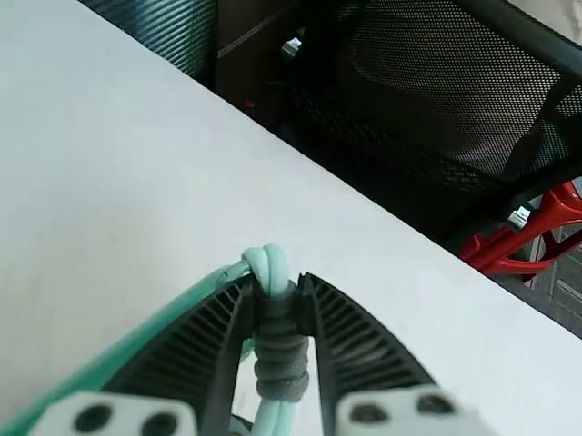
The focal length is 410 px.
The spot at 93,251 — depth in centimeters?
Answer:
roughly 33.4cm
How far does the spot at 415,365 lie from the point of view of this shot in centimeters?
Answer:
roughly 9.0cm
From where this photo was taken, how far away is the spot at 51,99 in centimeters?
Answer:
roughly 38.5cm
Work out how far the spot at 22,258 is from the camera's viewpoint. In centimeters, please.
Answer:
roughly 31.6cm
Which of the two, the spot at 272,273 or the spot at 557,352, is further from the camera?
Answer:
the spot at 557,352
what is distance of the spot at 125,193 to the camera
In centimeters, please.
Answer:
roughly 36.3cm
